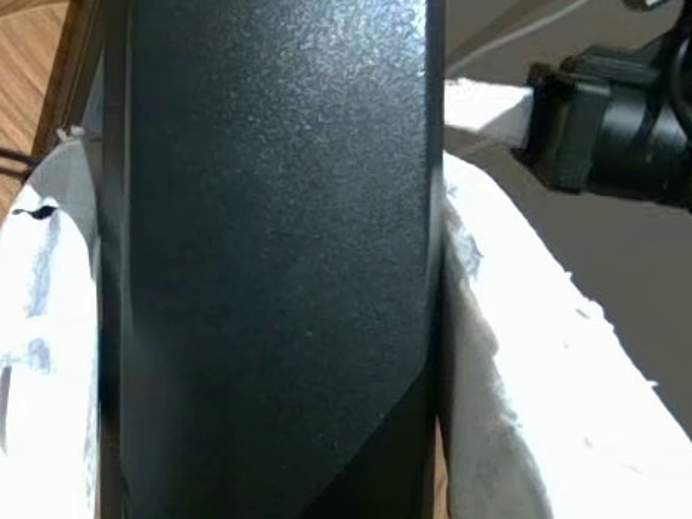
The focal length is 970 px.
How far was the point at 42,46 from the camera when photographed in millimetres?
447

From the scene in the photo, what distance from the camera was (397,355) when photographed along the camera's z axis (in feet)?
0.308

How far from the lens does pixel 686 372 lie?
1.056m

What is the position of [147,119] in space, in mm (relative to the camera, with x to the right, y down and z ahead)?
(-19, -13, 89)

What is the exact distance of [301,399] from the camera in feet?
0.302

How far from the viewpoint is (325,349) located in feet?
0.303

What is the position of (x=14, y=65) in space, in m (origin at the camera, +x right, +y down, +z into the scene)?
(-0.159, -0.093, 0.440)

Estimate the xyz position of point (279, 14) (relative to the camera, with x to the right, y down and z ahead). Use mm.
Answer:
(-7, -23, 91)

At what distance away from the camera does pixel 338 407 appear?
93mm

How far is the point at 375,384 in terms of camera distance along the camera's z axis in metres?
0.093

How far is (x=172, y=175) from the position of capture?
0.089 metres

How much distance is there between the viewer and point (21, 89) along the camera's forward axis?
438mm
